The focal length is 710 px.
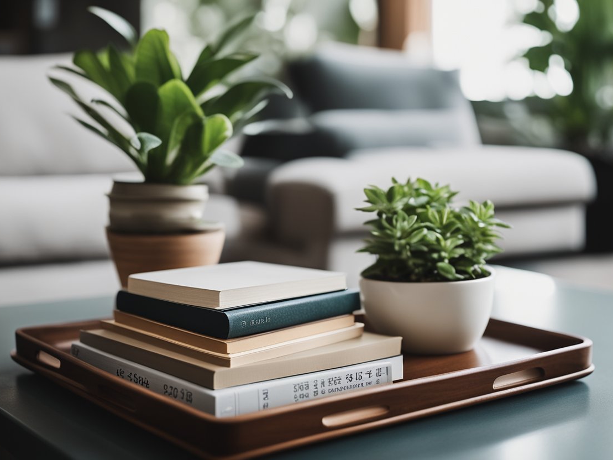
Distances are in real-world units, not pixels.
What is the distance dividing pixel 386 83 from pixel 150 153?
2336mm

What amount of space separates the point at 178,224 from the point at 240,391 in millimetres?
395

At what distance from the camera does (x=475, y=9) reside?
5172 millimetres

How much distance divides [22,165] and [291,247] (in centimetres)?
91

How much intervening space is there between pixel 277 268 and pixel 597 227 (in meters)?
2.89

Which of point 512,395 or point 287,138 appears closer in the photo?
point 512,395

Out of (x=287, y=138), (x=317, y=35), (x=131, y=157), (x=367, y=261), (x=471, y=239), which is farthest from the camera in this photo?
(x=317, y=35)

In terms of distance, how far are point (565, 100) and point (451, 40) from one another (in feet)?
6.40

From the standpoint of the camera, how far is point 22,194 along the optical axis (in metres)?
1.91

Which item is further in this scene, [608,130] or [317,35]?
[317,35]

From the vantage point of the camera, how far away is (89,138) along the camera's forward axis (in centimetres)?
236

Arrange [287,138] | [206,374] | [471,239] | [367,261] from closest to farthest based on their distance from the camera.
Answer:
[206,374]
[471,239]
[367,261]
[287,138]

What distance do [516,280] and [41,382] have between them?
84 cm

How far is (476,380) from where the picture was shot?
57 cm

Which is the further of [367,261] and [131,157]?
[367,261]

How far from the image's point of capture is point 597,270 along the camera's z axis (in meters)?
2.94

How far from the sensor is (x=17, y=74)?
2.36 meters

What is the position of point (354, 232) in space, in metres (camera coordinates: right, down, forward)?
(0.15, 0.01, 2.28)

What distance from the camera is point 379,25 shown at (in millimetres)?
5887

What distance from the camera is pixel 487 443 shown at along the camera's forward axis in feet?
1.63

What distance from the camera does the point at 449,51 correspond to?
5.43 m

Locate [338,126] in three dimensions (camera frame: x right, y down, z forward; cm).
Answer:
(13, -40, 276)

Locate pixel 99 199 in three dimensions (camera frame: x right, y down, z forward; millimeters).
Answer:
(-580, -85, 1982)
